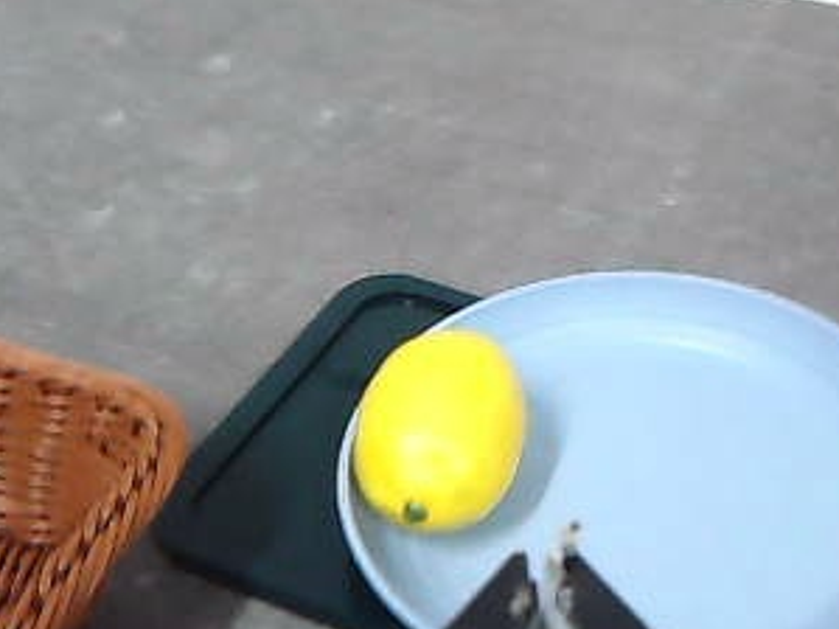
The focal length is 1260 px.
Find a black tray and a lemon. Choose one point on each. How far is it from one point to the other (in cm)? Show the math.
Black tray: at (251, 520), depth ≈ 42.6 cm
Lemon: at (444, 408), depth ≈ 39.2 cm
Gap in the image plane ≈ 7.9 cm
Depth gap = 42.6 - 39.2 = 3.4 cm
Total distance = sqrt(gap in the image plane^2 + depth gap^2) = sqrt(7.9^2 + 3.4^2) = 8.6 cm
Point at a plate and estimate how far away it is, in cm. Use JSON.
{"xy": [750, 470], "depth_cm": 43.8}
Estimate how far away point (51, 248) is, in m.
0.549
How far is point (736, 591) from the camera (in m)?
0.400
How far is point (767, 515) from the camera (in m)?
0.423
